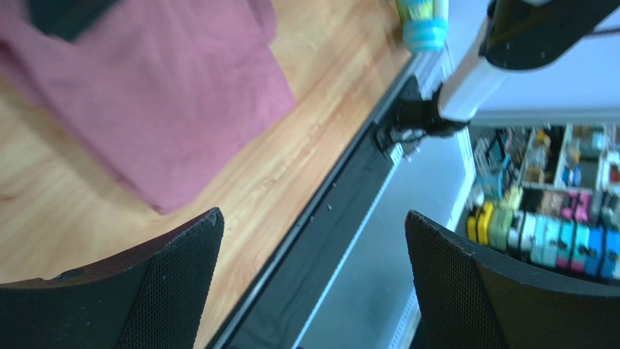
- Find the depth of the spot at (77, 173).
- 26.4 cm
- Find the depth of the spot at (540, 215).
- 362.4 cm
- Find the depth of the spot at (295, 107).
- 44.3 cm
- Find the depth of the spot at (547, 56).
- 28.8 cm
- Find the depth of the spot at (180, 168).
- 33.0 cm
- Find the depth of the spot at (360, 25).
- 53.3 cm
